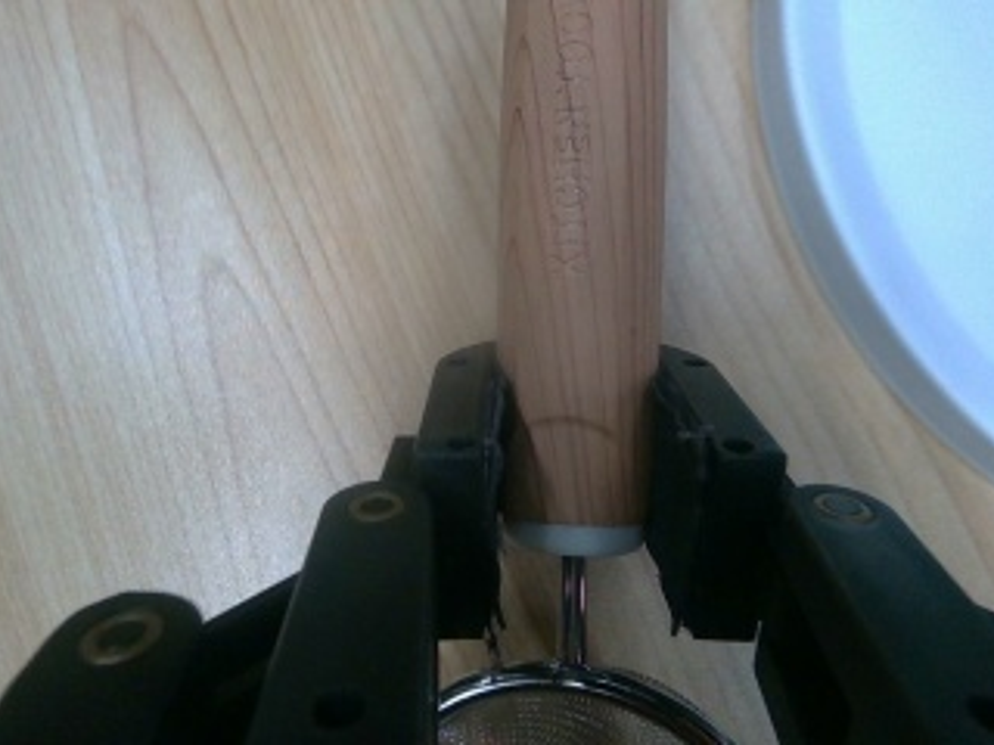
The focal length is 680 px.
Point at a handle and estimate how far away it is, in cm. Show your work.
Location: (588, 45)
Opposite edges: (501, 275), (660, 278)
Size in pixels = sqrt((660 - 501)^2 + (278 - 275)^2) = 159 px
Real size ≈ 2.2 cm
Depth = focal length * real size / size in pixels = 680 * 2.2 / 159 = 9.4 cm
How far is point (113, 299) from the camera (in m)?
0.122
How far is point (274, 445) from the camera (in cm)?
12.2
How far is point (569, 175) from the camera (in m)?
0.088
